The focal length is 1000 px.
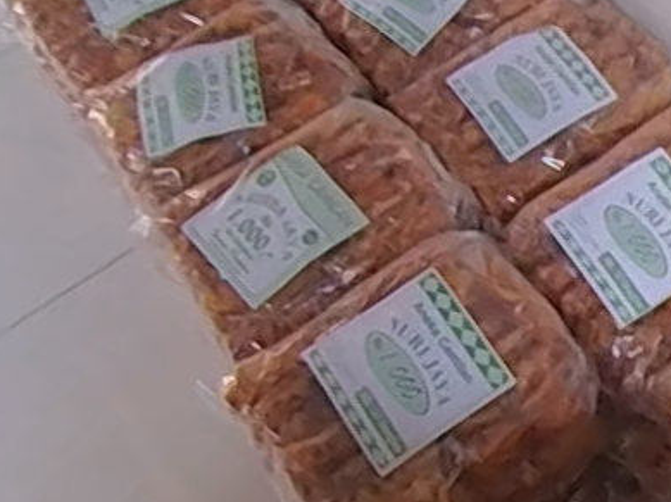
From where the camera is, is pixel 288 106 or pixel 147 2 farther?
pixel 147 2

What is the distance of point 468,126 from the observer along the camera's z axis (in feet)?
2.526

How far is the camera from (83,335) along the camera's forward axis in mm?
1093

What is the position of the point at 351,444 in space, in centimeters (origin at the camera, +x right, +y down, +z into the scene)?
(1.1, 11.7, 62.3)

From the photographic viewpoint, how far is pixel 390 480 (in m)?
0.602

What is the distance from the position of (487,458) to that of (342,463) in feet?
0.287

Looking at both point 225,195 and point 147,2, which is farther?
point 147,2

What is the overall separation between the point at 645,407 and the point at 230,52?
44.6 cm

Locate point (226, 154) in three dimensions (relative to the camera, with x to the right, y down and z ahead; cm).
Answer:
(-8.2, -7.5, 79.7)

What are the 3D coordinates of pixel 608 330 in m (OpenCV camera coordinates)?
(0.181, 0.053, 0.654)

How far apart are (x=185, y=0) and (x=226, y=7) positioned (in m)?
0.040

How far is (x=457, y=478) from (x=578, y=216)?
0.643 ft

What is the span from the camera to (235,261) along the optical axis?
72.8cm

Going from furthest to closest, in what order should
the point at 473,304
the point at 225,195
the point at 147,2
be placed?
the point at 147,2, the point at 225,195, the point at 473,304

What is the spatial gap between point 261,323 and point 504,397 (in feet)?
0.597

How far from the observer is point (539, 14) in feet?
2.662

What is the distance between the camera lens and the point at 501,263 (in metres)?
0.651

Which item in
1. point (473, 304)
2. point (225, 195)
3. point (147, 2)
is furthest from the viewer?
point (147, 2)

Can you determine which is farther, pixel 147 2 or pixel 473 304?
pixel 147 2

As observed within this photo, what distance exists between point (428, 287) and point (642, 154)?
19.1cm

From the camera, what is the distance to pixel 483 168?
2.492ft

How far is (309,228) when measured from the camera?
716 mm

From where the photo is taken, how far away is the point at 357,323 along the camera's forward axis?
64.8 cm
